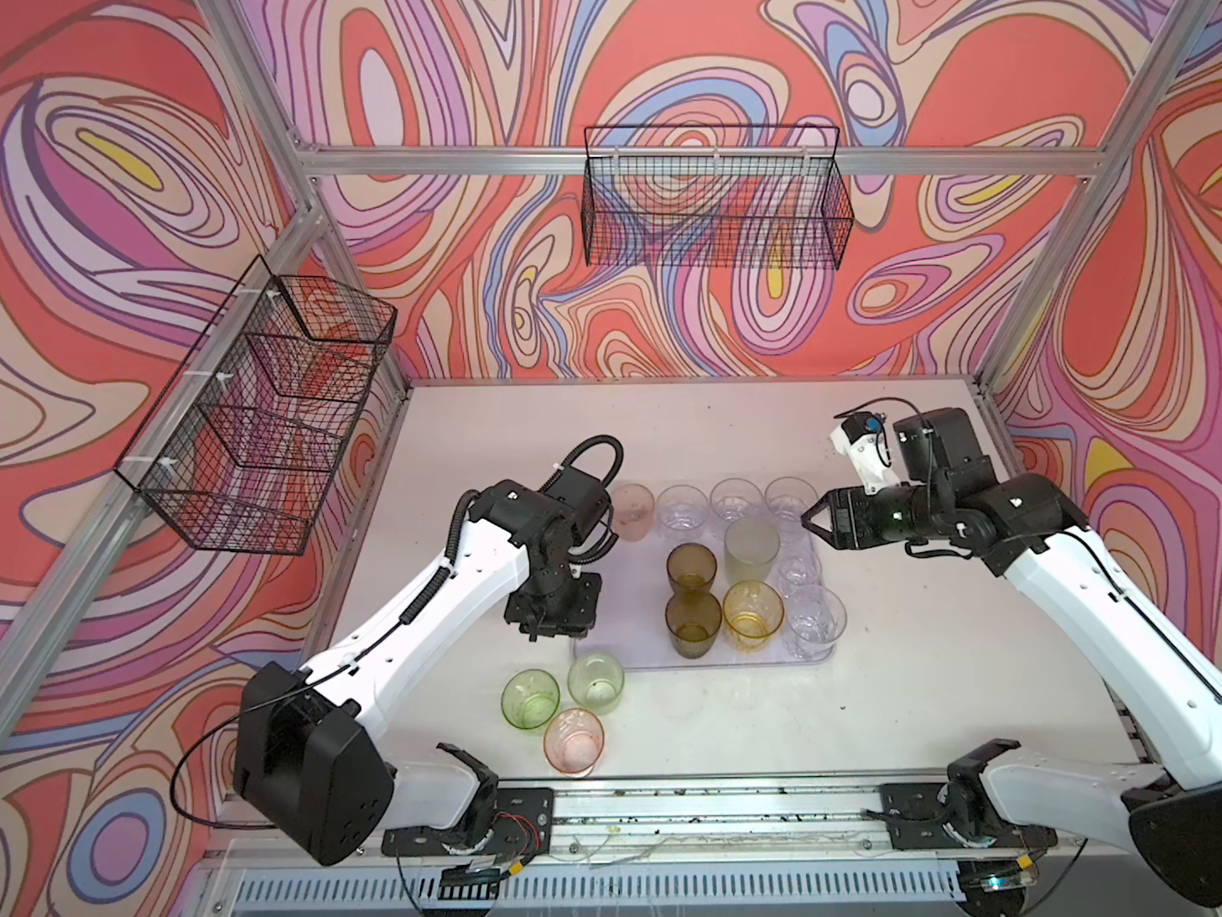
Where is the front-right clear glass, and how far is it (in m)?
(816, 618), 0.922 m
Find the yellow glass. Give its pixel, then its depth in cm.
(753, 612), 90.6 cm
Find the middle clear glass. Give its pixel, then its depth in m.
(682, 510), 0.993 m
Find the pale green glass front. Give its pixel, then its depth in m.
(753, 544), 0.875 m
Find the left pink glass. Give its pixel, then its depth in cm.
(574, 742), 81.0 cm
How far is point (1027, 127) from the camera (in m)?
0.90
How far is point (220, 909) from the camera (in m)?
0.70
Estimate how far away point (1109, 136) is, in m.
0.89
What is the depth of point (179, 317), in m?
0.71
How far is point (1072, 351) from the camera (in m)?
1.03
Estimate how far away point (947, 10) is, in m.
0.79
